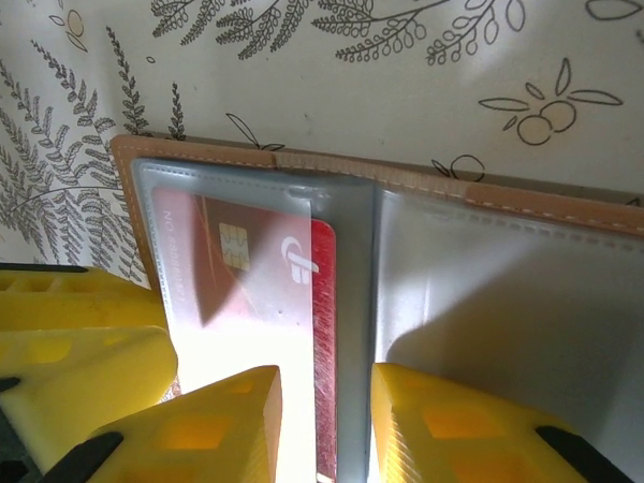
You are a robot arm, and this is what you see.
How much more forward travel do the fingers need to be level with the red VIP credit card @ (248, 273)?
17 mm.
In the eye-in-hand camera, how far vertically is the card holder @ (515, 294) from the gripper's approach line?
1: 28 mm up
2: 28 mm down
1
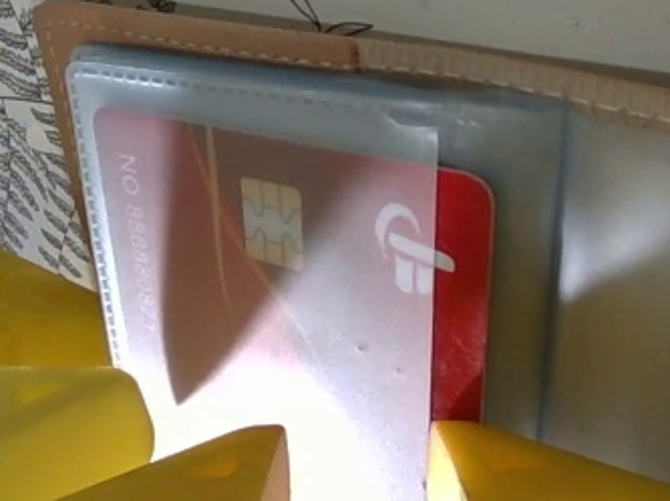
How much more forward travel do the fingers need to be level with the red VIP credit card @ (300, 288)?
12 mm.
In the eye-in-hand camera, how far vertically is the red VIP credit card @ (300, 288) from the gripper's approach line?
16 mm up.
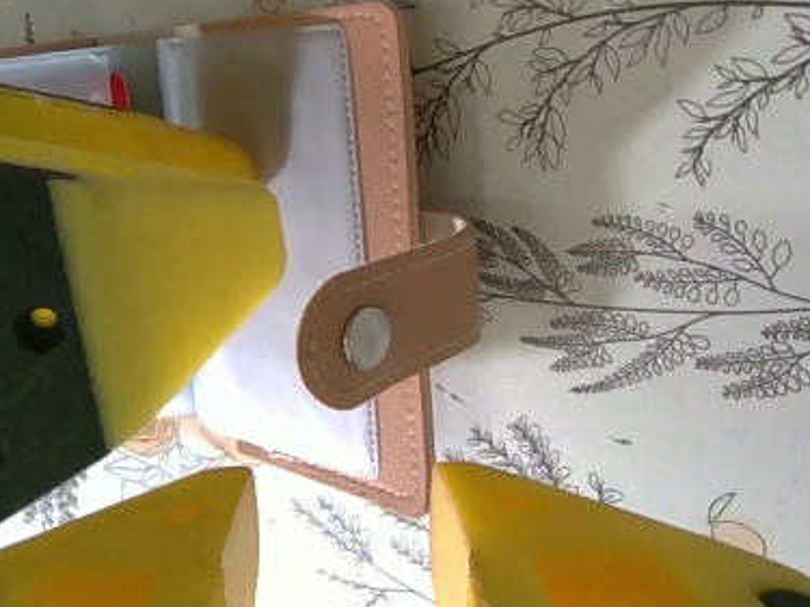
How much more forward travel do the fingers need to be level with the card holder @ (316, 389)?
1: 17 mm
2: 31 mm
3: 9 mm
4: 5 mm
2
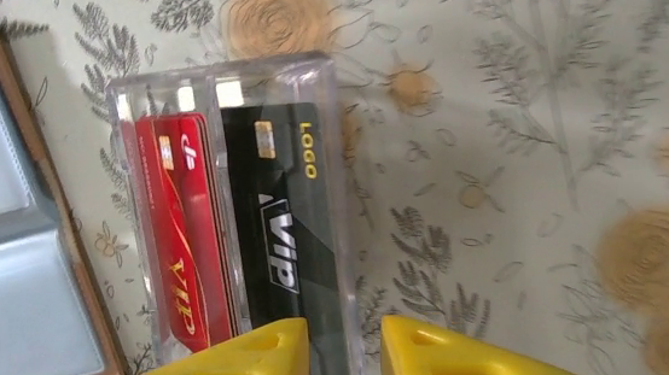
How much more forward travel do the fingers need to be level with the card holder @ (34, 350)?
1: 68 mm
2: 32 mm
1
